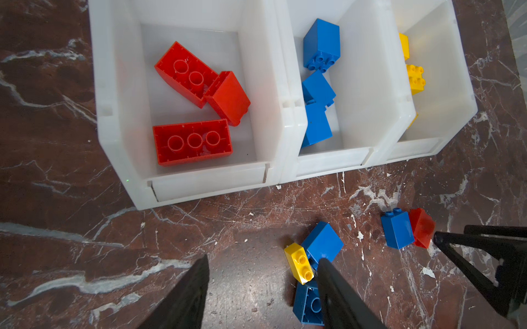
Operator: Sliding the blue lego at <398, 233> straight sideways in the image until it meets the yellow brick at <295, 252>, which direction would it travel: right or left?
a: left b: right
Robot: a
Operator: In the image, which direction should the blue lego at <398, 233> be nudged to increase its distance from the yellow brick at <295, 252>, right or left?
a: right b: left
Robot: a
